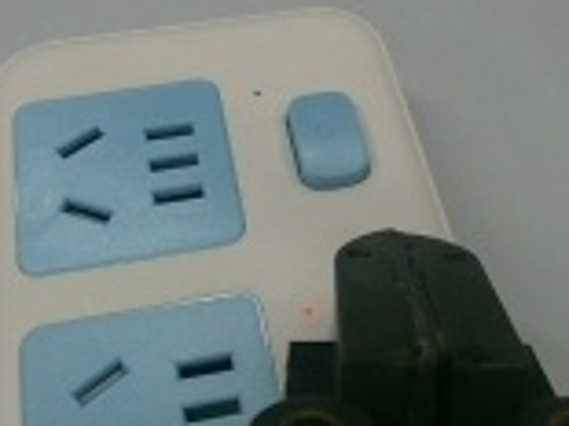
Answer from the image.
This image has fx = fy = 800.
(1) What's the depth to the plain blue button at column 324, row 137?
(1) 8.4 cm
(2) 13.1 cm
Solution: 2
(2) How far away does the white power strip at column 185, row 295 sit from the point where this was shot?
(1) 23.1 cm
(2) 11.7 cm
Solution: 2
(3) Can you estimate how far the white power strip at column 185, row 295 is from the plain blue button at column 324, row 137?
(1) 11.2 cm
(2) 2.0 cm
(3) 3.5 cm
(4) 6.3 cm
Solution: 3
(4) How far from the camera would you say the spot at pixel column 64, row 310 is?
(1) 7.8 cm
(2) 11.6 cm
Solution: 2
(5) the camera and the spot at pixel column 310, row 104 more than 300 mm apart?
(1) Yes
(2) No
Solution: 2
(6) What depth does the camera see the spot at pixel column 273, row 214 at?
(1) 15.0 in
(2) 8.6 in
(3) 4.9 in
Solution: 3
